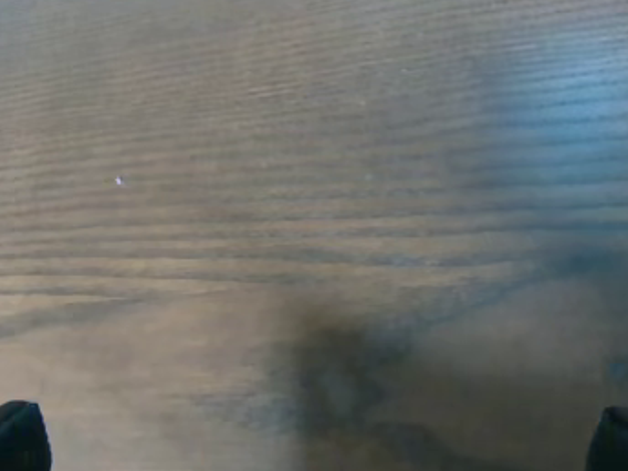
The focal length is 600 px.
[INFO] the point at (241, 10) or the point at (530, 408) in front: The point at (530, 408)
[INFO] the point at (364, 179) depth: 0.20 meters
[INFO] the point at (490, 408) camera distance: 0.16 meters
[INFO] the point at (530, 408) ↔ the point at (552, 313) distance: 0.03 meters
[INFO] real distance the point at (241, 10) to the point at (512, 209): 0.14 meters
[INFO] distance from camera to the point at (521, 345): 0.17 meters
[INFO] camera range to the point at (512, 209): 0.18 meters
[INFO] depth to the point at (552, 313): 0.17 meters
